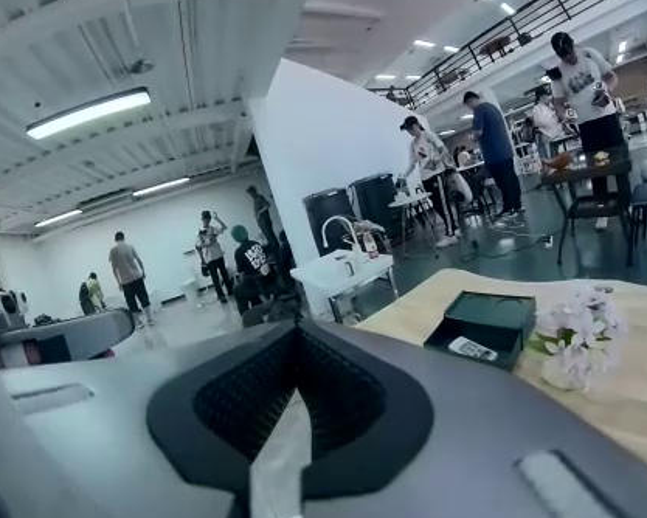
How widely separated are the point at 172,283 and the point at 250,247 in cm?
308.3

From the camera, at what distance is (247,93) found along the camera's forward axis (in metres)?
2.182

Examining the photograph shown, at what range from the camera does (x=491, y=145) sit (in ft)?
7.705

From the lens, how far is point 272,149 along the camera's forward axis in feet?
7.994

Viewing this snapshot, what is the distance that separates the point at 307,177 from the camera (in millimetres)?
3064

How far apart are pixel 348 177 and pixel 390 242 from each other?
1.157 metres

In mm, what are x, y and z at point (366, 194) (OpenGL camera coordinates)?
(616, 882, -3185)

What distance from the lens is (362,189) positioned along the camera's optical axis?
127.09 inches

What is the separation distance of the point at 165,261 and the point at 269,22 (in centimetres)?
497.4

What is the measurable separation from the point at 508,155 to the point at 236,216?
5.037 meters

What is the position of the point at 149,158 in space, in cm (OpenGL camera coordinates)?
(-303.0, 163.5, -322.2)

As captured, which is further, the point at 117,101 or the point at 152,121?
the point at 152,121

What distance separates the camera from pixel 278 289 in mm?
2831

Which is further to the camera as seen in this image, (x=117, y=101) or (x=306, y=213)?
(x=306, y=213)

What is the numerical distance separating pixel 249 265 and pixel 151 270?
10.655 ft

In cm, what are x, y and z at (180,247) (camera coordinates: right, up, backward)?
(-311.0, 16.2, -466.4)

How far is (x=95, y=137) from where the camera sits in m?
1.891

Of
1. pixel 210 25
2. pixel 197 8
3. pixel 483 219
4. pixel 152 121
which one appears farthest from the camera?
pixel 483 219

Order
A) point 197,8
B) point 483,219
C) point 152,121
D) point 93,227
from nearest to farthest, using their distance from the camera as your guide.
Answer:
1. point 197,8
2. point 152,121
3. point 483,219
4. point 93,227

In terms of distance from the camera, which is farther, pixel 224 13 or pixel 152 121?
pixel 152 121

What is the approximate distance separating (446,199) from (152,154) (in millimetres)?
4414

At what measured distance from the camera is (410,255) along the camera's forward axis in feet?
9.220

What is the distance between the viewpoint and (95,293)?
376.0cm
